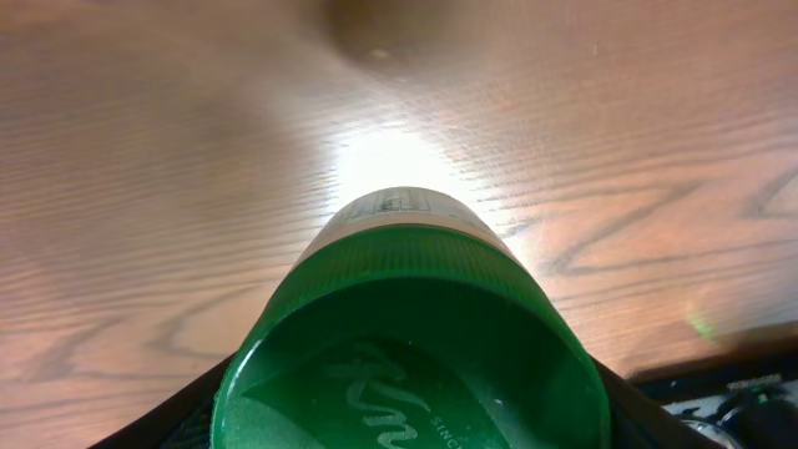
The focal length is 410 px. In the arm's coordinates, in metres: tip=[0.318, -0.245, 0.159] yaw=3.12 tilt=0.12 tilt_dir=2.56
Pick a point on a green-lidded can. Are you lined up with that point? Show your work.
Green-lidded can: at (412, 351)
Spot straight below the gripper: (373, 142)
Offset right in the picture ≈ 0.000 m
Offset up in the picture ≈ 0.027 m (as if seen from straight overhead; perspective puts the point's pixel below the landing spot)
Picture right, in the arm's axes = (cos(yaw), sin(yaw)) = (cos(3.12), sin(3.12)) = (-1.000, 0.022)
Picture up, in the arm's axes = (-sin(yaw), cos(yaw)) = (-0.022, -1.000)
Move = offset right × picture right + offset up × picture up = 0.000 × (-1.000, 0.022) + 0.027 × (-0.022, -1.000) = (-0.001, -0.027) m
Goal = tip + move = (0.318, -0.245) + (-0.001, -0.027) = (0.317, -0.272) m
Length of the move = √((-0.001)² + (-0.027)²) = 0.027 m
Lined up (within 0.02 m)? 0.027 ≥ 0.02, so no
